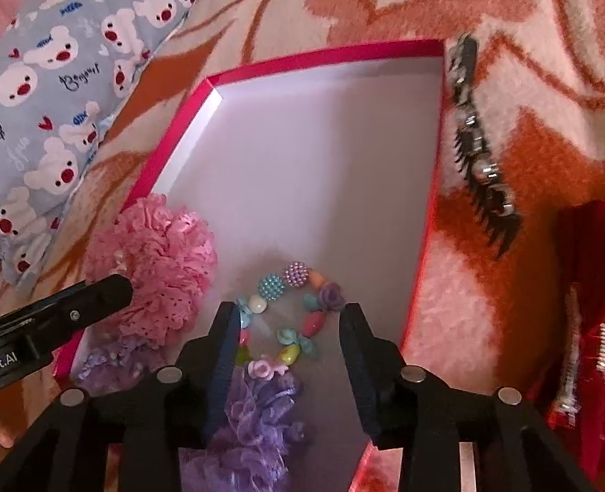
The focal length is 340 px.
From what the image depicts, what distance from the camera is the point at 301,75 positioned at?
234 mm

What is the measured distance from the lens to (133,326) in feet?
0.553

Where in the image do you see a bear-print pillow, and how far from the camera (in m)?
(50,97), 0.285 m

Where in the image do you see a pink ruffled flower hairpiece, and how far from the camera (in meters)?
(164, 265), 0.174 meters

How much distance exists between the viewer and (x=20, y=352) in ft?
0.287

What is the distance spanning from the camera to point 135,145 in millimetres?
323

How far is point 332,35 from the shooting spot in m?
0.250

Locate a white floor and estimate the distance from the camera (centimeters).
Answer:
(322, 157), 19.9 centimeters

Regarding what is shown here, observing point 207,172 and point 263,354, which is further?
point 207,172

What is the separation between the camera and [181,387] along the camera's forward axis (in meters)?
0.072

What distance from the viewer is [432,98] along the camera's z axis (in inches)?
7.01

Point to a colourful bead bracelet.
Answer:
[297, 274]

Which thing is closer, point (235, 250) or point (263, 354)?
point (263, 354)

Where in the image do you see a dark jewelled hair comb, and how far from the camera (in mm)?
(477, 157), 113 mm

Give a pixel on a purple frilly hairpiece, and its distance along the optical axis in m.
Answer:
(251, 440), 0.112 m

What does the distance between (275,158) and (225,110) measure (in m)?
0.094

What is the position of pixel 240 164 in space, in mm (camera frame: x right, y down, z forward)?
(-43, -58, 229)

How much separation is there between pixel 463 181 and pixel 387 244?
2.07 inches

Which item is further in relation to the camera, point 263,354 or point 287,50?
point 287,50

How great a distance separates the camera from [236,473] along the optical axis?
101 millimetres

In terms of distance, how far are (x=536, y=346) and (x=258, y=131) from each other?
0.220 metres

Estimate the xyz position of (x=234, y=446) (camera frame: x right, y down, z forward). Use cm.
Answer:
(-2.5, 7.8, 11.2)

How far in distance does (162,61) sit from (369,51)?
332 millimetres
